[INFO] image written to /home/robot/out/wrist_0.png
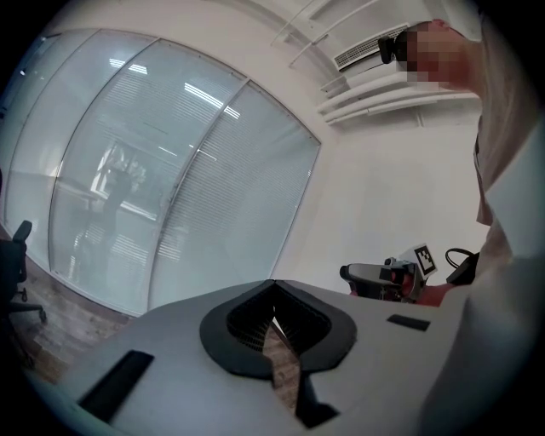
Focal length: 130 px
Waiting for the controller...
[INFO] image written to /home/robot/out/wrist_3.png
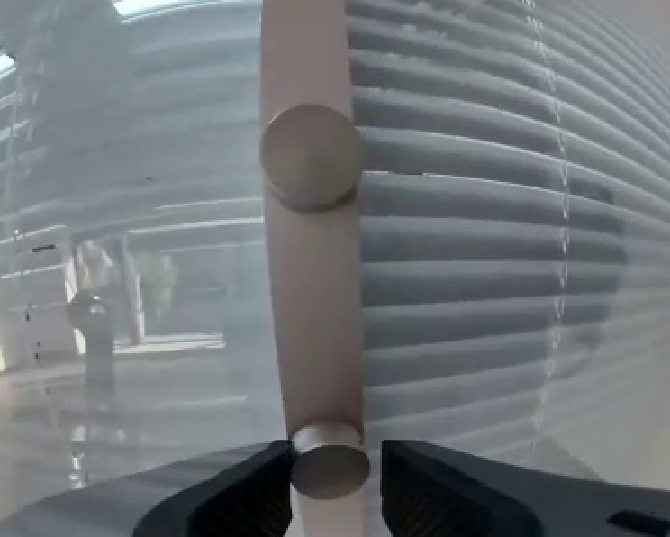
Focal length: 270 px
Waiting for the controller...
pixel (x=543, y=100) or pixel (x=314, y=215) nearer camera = pixel (x=314, y=215)
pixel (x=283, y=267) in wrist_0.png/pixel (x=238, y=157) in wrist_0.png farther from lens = pixel (x=283, y=267) in wrist_0.png
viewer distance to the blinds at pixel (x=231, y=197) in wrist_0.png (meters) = 1.023
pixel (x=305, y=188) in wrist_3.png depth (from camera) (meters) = 0.081
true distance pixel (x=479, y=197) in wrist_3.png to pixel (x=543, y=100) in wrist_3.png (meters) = 0.102
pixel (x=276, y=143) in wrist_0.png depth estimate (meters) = 1.159
